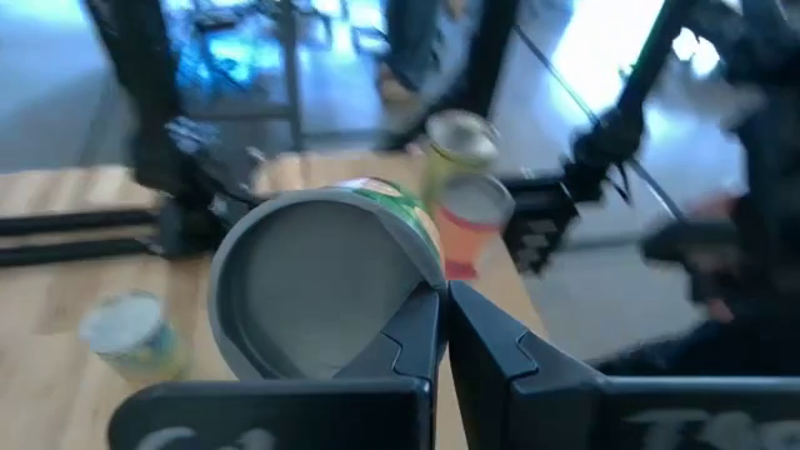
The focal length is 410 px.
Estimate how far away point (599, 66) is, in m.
2.780
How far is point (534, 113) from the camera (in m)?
2.345
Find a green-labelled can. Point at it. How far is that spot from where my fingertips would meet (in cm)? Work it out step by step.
Where the fingertips would meet: at (441, 300), depth: about 11.0 cm
Green-labelled can: at (463, 136), depth: about 37.6 cm
Forward = object depth - fingertip depth = 37.6 - 11.0 = 26.6 cm
Right of the fingertips: about 4.5 cm
Down from the fingertips: about -10.5 cm
Distance = sqrt(forward^2 + right^2 + down^2) = sqrt(26.6^2 + 4.5^2 + (-10.5)^2) = 28.9 cm
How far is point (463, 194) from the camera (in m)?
0.343
